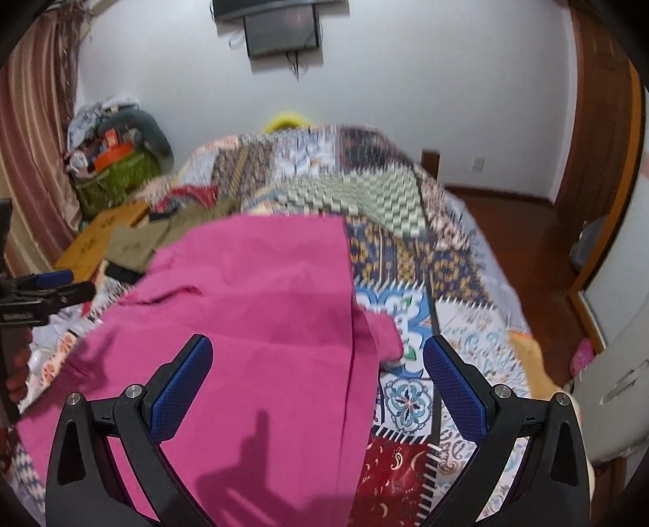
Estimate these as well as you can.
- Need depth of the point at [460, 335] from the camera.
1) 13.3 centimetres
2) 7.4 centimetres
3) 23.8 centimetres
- 3) 23.8 centimetres
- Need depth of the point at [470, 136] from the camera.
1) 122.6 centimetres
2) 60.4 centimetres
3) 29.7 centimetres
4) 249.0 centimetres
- 1) 122.6 centimetres
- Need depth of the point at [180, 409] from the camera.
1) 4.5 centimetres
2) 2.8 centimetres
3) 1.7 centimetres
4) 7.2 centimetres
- 4) 7.2 centimetres
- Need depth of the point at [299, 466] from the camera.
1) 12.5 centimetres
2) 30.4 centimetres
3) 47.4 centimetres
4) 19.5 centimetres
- 1) 12.5 centimetres
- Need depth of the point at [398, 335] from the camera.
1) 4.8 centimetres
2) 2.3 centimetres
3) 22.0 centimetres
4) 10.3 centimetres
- 3) 22.0 centimetres
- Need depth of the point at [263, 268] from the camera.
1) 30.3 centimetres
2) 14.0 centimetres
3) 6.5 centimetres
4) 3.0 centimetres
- 1) 30.3 centimetres
